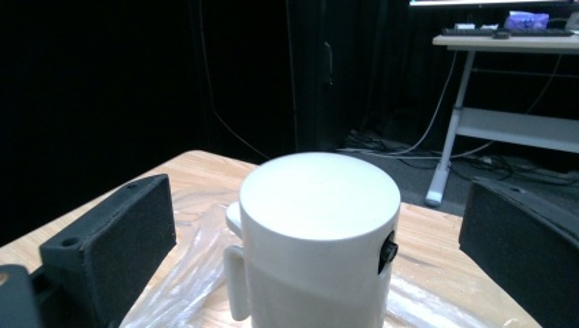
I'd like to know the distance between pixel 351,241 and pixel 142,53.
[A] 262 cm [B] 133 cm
B
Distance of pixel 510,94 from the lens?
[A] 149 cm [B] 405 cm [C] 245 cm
A
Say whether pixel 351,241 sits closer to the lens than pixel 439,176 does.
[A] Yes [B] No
A
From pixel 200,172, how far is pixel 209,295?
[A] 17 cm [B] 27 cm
B
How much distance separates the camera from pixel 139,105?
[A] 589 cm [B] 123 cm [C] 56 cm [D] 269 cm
B
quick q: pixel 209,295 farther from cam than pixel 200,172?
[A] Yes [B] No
B
